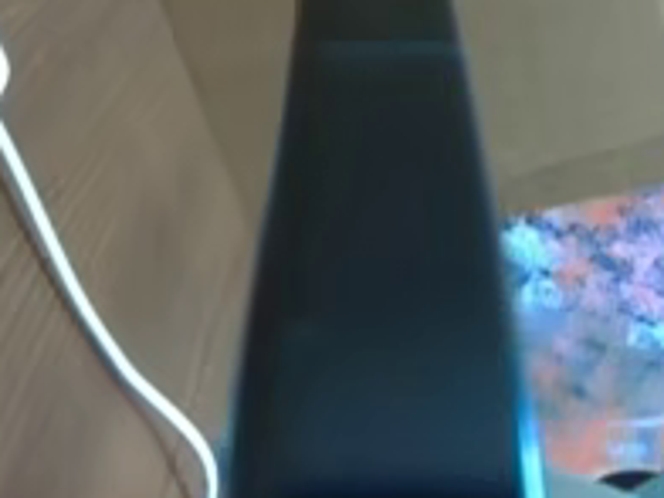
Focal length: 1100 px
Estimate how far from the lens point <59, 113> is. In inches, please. 29.0
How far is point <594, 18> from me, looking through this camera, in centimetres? 95.4
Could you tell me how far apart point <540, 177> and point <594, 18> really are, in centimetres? 16.2
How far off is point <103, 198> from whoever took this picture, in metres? 0.769
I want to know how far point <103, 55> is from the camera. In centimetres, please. 82.4
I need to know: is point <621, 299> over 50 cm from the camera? yep
